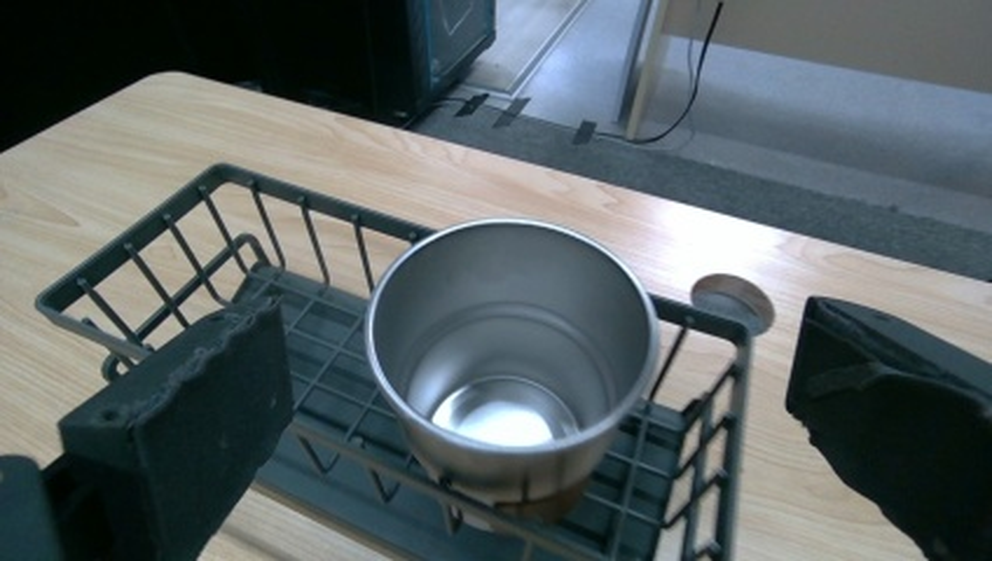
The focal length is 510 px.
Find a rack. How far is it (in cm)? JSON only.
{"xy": [249, 237], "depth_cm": 25.5}
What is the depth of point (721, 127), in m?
1.701
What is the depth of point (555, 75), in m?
1.914
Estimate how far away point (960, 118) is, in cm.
175.9
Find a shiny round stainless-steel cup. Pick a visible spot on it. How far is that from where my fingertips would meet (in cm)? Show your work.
Where the fingertips would meet: at (535, 309), depth ≈ 11.2 cm
Shiny round stainless-steel cup: at (511, 323), depth ≈ 18.7 cm
Ahead = object depth - fingertip depth = 18.7 - 11.2 = 7.5 cm
Right of the fingertips ≈ -0.3 cm
Down from the fingertips ≈ 1.0 cm
Total distance = √(ahead² + right² + down²) = √(7.5² + (-0.3)² + 1.0²) = 7.6 cm
